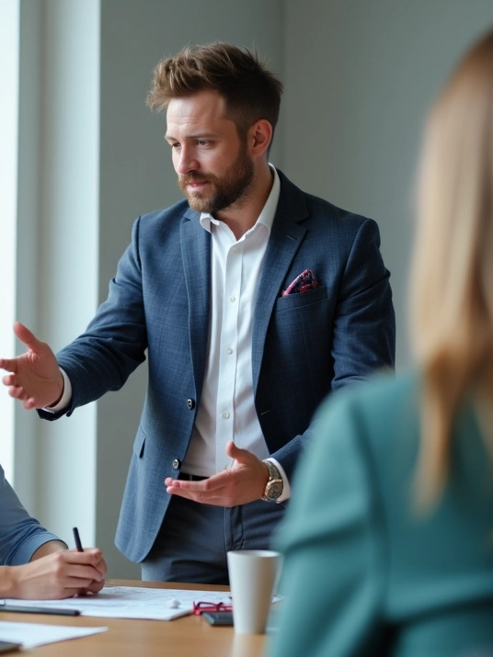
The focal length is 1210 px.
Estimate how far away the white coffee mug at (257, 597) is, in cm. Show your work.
Edge pixels: (253, 550), (253, 634)
True span ≈ 12.9 cm
Apparent span = 634 - 550 = 84 px
Distance from the camera = focal length * true span / apparent span = 1210 * 12.9 / 84 = 185.8 cm
